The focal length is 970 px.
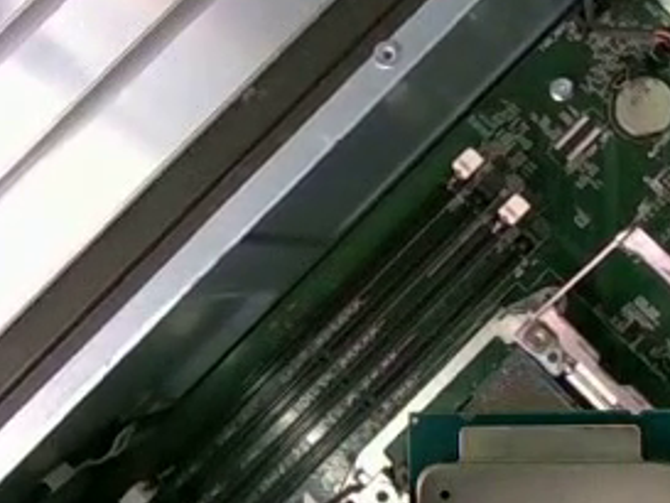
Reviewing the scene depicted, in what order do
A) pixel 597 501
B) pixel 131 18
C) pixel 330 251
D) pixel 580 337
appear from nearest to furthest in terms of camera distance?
pixel 597 501 → pixel 580 337 → pixel 330 251 → pixel 131 18

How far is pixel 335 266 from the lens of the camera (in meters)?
0.325

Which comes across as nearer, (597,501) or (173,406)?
(597,501)

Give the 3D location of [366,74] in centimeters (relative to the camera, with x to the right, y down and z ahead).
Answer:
(0.6, -3.2, 17.3)

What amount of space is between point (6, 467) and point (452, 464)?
0.082 meters

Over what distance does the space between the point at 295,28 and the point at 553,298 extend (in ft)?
0.425

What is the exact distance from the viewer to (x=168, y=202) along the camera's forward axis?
0.179m

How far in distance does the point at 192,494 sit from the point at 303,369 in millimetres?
54

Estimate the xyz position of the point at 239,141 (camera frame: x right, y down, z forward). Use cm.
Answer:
(-1.7, -2.0, 17.7)

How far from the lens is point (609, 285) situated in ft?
1.016

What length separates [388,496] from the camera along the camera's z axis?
317 millimetres

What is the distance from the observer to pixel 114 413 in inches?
11.89

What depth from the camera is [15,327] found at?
0.184 meters

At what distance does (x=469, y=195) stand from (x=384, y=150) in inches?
1.96

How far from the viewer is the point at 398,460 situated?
317 mm

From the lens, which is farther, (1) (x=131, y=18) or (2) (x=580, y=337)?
(1) (x=131, y=18)

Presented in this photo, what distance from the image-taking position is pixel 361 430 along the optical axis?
32.3 centimetres

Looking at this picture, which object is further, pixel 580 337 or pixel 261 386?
pixel 261 386

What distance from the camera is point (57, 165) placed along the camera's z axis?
1.168 feet

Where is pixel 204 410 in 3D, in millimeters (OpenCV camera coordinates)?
(-41, 51, 333)

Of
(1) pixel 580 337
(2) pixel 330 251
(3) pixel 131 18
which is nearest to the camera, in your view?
(1) pixel 580 337

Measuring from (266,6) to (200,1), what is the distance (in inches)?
0.93

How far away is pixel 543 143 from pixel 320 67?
158 millimetres
